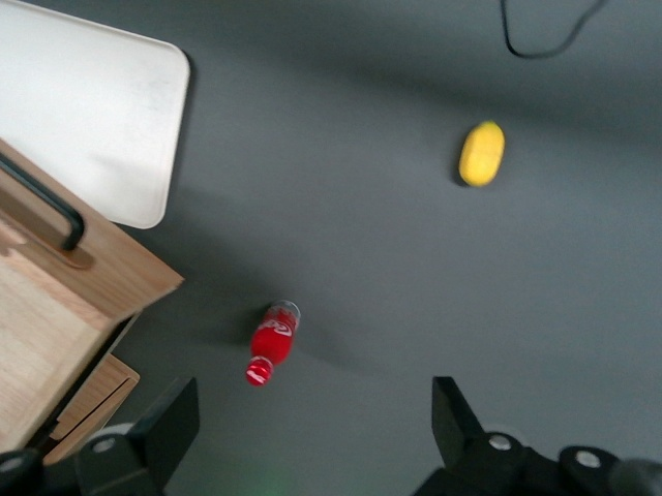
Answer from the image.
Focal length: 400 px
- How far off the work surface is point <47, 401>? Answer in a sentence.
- It's 30.4 centimeters up.
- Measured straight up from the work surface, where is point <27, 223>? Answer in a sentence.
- Its height is 27.8 centimeters.
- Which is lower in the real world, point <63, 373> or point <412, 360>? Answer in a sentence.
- Point <412, 360> is lower.
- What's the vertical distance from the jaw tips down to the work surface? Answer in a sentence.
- The tips are 46.1 centimeters up.
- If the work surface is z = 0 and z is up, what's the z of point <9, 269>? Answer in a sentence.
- Its height is 30.2 centimeters.
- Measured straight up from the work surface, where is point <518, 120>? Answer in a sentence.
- It's 0.0 centimeters up.
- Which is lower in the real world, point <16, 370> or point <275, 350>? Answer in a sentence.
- Point <275, 350> is lower.
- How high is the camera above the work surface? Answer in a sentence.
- It's 60.1 centimeters up.
